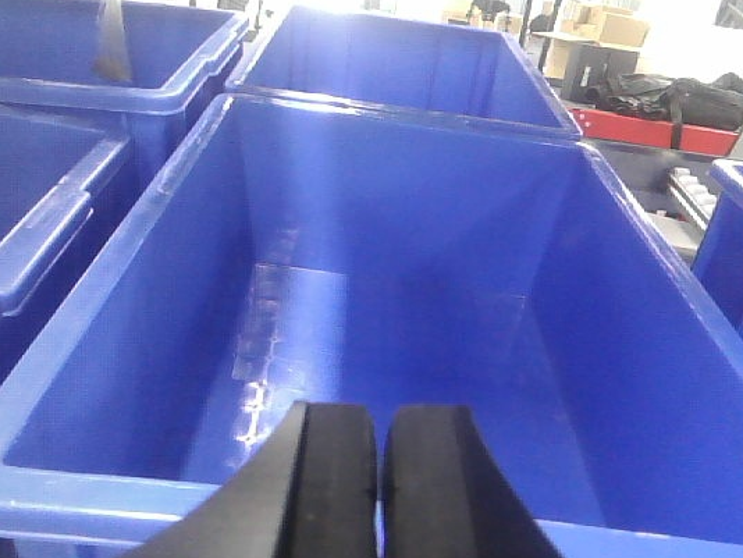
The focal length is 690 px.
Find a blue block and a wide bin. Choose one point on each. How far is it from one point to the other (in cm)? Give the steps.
Blue block: pixel (468, 74), depth ≈ 101.5 cm
Wide bin: pixel (316, 252), depth ≈ 68.0 cm
Gap in the image plane ≈ 34.6 cm
Depth gap = 101.5 − 68.0 = 33.5 cm
Distance = √(gap in the image plane² + depth gap²) = √(34.6² + 33.5²) = 48.2 cm
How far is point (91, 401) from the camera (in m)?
0.326
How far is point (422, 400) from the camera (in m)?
0.549
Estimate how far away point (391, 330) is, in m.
0.622
